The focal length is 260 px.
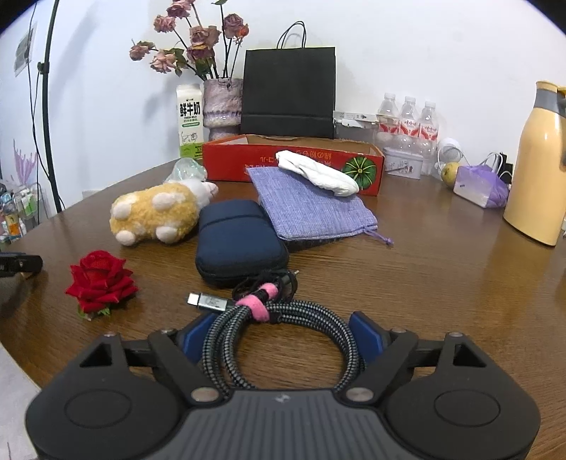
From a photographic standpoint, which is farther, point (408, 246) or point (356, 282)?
point (408, 246)

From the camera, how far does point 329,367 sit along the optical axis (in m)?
0.141

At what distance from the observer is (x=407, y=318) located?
0.177 m

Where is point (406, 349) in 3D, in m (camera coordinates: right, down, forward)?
(0.041, 0.032, 0.078)

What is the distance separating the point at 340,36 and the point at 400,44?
7.23 inches

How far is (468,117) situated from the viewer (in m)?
0.578

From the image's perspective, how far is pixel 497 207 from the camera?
456 millimetres

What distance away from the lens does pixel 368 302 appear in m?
0.193

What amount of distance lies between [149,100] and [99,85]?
1.152 ft

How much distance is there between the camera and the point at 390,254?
259mm

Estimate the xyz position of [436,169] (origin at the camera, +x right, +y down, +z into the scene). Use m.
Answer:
(0.451, -0.254, 0.655)

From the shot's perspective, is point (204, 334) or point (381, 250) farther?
point (381, 250)

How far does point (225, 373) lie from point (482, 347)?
179 mm

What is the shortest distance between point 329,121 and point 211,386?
0.678 metres

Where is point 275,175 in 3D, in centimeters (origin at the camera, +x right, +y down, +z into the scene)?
(-0.9, -8.5, 27.1)

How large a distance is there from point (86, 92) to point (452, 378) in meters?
1.465

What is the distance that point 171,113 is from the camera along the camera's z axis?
0.794m

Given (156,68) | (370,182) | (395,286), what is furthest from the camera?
(156,68)

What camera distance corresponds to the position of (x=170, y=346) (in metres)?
0.078

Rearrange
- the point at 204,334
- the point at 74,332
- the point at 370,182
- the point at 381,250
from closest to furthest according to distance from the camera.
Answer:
the point at 204,334, the point at 74,332, the point at 381,250, the point at 370,182

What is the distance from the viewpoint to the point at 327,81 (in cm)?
55.3

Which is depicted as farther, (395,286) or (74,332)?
(395,286)

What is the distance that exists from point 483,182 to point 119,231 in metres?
0.654
